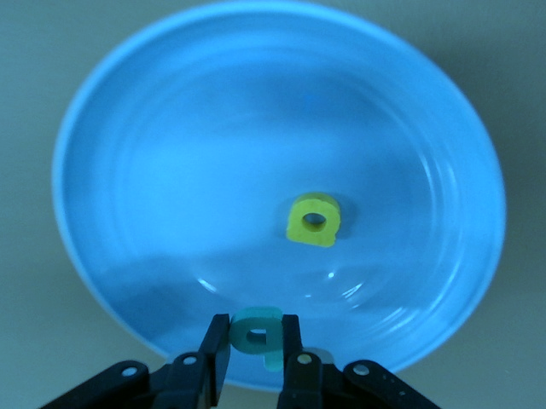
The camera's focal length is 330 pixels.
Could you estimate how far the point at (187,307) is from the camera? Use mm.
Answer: 193
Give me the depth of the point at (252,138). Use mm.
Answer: 147
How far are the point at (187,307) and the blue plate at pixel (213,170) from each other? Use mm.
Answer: 87
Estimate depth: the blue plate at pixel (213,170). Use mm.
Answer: 156
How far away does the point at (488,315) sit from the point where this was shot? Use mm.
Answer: 184
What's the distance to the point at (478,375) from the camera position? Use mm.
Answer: 206
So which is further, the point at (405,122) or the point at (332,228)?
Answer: point at (332,228)
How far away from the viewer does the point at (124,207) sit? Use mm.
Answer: 165
